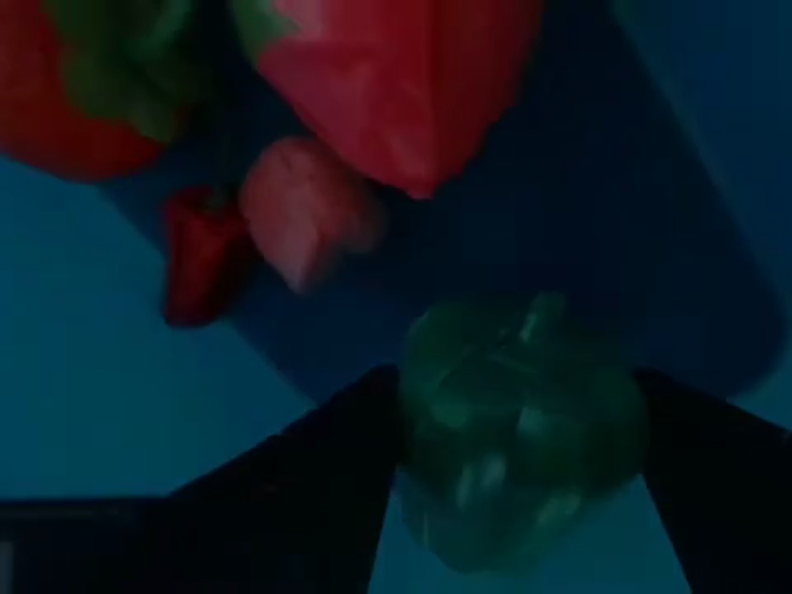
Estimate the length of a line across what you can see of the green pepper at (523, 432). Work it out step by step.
Actual span: about 4.1 cm
Edges: (407, 435), (648, 430)
Apparent span = sqrt((648 - 407)^2 + (435 - 430)^2) = 241 px
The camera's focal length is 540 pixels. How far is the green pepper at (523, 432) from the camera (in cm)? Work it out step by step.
Distance = focal length * actual span / apparent span = 540 * 4.1 / 241 = 9.2 cm
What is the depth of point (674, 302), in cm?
12.2
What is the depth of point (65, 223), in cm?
11.7
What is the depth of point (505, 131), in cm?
10.8
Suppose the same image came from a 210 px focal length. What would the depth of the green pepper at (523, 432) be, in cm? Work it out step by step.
Distance = focal length * actual span / apparent span = 210 * 4.1 / 241 = 3.6 cm
